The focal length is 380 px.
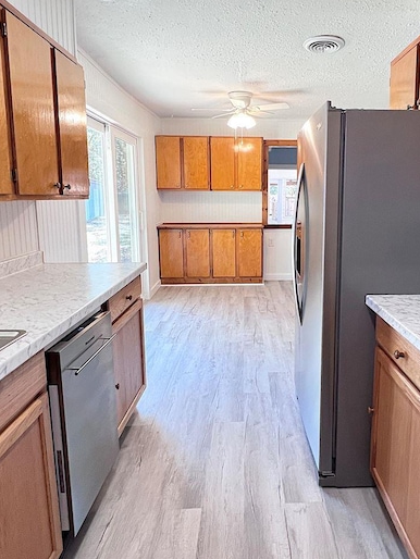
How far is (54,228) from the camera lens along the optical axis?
265 cm

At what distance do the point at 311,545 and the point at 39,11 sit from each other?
2888mm

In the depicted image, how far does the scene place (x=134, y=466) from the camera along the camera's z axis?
2088 mm

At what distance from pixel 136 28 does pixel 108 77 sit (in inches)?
43.5

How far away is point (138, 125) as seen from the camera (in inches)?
188

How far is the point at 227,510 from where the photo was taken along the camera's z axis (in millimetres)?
1753

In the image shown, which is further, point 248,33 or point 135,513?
point 248,33

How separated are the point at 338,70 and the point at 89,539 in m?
3.93

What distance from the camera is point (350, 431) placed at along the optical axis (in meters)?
1.75

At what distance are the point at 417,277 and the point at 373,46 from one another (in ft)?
7.56

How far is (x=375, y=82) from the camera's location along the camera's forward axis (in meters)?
3.71

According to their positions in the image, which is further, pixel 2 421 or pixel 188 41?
pixel 188 41

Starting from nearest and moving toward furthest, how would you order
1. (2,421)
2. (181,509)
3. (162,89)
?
(2,421) → (181,509) → (162,89)

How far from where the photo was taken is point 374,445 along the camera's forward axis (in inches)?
66.4

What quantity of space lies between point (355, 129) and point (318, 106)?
3811 mm

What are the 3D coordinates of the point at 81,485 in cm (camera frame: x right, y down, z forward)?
(-47, 78, 159)

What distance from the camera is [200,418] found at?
97.3 inches

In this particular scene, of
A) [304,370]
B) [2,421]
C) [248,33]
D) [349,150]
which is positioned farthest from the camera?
[248,33]

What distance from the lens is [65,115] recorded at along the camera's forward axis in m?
2.12

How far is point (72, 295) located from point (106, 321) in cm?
18

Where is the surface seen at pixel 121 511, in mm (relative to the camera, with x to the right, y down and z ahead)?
(-368, 1009, 1812)

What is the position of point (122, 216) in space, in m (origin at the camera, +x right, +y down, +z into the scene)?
(-1.01, -0.78, 4.68)

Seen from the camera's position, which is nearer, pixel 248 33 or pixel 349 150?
pixel 349 150
